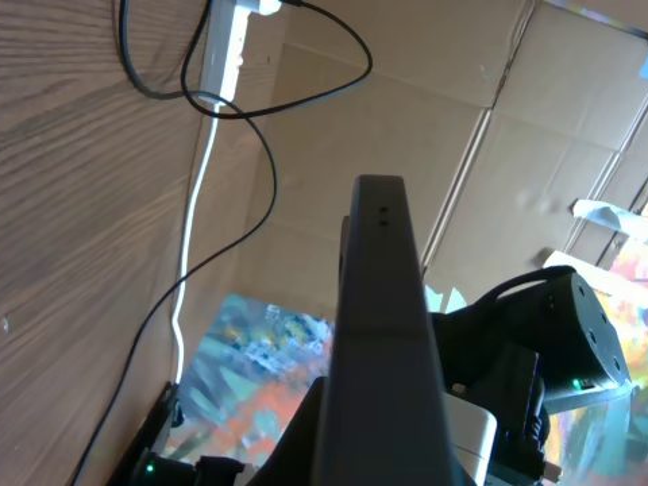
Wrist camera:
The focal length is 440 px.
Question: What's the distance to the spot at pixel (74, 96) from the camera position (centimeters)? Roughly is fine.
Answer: 27 cm

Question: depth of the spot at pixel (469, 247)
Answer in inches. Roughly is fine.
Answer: 40 in

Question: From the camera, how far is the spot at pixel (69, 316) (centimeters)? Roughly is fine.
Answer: 34 cm

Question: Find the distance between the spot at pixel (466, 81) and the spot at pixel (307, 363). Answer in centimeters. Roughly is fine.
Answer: 80 cm

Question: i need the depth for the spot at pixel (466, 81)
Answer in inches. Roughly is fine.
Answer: 34 in

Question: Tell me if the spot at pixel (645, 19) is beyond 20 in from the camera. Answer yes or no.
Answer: yes

